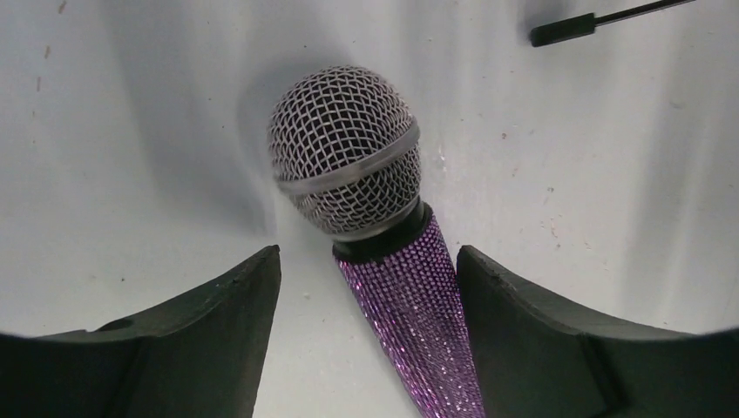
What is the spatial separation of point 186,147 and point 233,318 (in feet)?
0.241

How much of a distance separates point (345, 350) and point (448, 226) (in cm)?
7.8

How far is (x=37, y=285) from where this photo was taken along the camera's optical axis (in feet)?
0.472

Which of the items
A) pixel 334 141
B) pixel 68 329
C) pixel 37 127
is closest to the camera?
pixel 334 141

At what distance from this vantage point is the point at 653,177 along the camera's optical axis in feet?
0.614

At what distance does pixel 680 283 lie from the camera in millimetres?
214

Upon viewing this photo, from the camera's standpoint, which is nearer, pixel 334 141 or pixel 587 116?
pixel 334 141

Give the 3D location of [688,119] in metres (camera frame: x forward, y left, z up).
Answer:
(0.181, -0.155, 0.044)

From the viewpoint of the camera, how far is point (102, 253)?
0.145 metres

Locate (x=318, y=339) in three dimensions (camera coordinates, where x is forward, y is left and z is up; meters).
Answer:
(0.176, 0.025, -0.061)

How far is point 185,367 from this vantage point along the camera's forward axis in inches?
2.92

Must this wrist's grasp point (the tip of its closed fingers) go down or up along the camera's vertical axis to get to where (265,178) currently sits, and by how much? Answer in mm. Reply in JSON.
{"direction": "up", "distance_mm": 32}

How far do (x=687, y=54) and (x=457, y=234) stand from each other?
134mm

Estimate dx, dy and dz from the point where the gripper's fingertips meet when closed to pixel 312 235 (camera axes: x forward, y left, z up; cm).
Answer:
(1.1, 2.4, 0.8)

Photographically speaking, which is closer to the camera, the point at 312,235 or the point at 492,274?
the point at 492,274

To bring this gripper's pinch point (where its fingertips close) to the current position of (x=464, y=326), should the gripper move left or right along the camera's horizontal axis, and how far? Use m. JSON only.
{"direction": "right", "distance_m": 0.037}

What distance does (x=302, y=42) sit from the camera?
0.137 m

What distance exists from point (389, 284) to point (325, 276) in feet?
0.159

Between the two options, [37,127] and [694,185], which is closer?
[37,127]

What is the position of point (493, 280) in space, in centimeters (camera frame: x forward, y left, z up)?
(10.7, -3.5, -2.0)

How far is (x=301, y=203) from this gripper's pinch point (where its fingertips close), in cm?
4.5

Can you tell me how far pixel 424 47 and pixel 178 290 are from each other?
0.463 ft

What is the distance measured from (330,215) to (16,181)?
11.6 centimetres

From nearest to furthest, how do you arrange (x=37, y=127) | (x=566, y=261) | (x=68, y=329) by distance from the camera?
(x=37, y=127), (x=68, y=329), (x=566, y=261)

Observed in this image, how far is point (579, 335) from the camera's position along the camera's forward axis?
6.3cm

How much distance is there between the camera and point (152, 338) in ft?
0.210

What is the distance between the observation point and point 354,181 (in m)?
0.106
